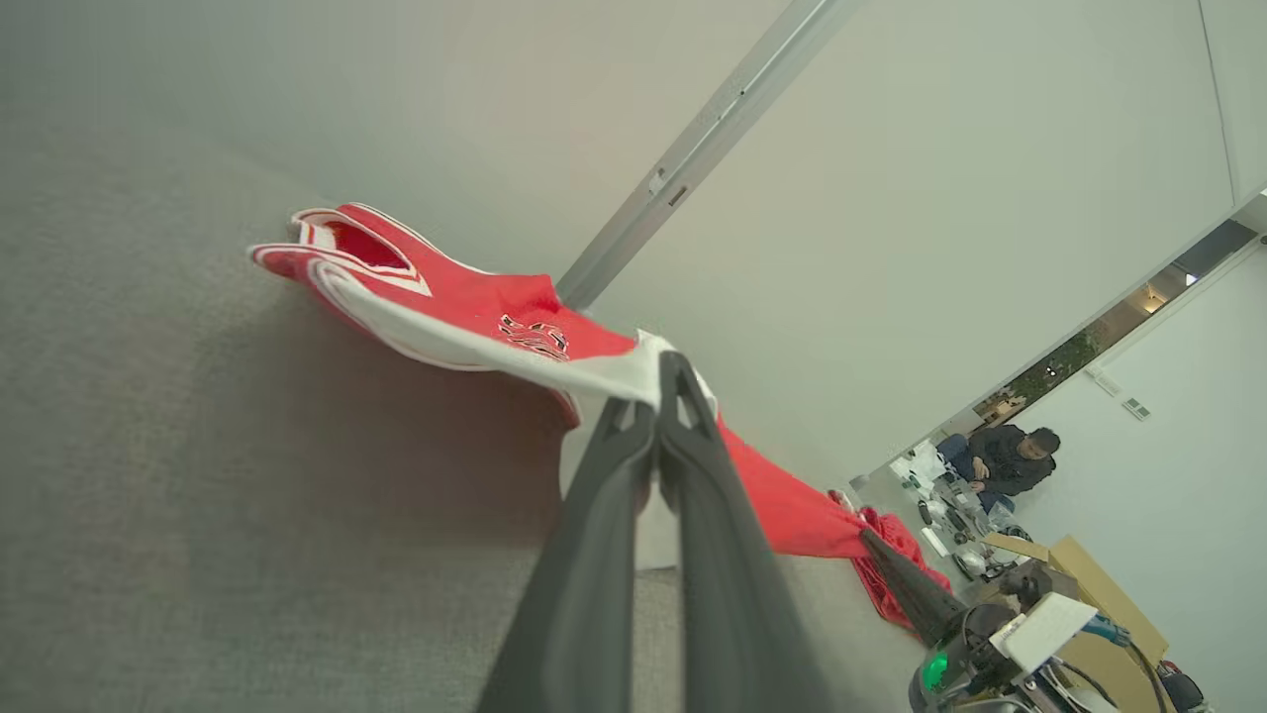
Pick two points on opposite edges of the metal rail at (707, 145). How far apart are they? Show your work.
Real size ≈ 7.2 cm
Endpoints: (686, 126), (722, 159)
Size in the image = √((722 − 686)² + (159 − 126)²) = 49 px
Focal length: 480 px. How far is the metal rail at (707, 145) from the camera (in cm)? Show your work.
Distance from the camera = focal length × real size / size in the image = 480 × 7.2 / 49 = 70.5 cm
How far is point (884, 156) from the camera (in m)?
0.760
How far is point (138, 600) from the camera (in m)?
0.143
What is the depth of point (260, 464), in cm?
19.4
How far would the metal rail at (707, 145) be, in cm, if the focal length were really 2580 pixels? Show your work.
Distance from the camera = focal length × real size / size in the image = 2580 × 7.2 / 49 = 379.1 cm
